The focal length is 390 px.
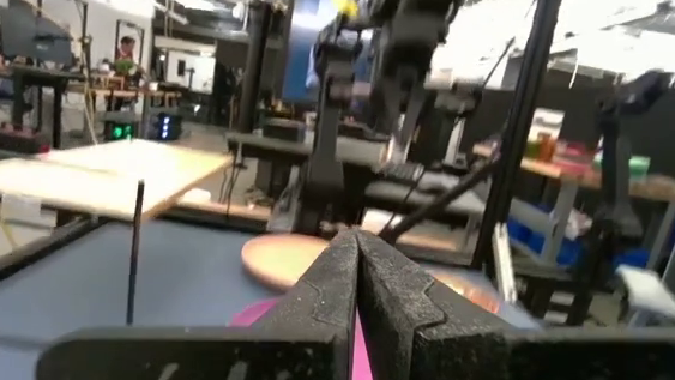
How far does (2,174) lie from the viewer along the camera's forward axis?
0.363 metres

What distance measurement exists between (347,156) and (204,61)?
363.1cm

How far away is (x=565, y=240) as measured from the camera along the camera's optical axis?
2258mm

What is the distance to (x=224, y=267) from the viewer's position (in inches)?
23.14

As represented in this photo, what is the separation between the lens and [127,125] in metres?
3.880

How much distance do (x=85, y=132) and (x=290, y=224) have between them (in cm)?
373.5

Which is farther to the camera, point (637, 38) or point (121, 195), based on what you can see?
point (637, 38)

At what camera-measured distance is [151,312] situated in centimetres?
44.4

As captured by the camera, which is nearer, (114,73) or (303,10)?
(303,10)

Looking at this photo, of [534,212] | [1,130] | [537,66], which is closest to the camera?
[537,66]

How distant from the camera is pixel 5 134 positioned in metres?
2.788

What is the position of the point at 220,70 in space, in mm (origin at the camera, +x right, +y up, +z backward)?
(-1291, 1315, -4190)

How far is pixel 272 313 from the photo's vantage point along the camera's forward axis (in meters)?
0.064

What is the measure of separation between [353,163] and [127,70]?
12.390 ft

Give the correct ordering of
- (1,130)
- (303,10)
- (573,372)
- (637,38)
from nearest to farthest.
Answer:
1. (573,372)
2. (303,10)
3. (1,130)
4. (637,38)

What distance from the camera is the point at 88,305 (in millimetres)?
433

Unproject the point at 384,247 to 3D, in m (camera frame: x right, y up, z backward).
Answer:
(0.011, -0.014, -0.095)

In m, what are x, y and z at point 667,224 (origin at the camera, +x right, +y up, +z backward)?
(1.940, -0.204, -2.347)

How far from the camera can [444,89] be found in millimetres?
445

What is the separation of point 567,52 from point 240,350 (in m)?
4.354

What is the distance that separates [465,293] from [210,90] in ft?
13.501

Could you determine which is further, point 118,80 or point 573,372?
point 118,80

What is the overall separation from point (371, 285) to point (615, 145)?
915 mm
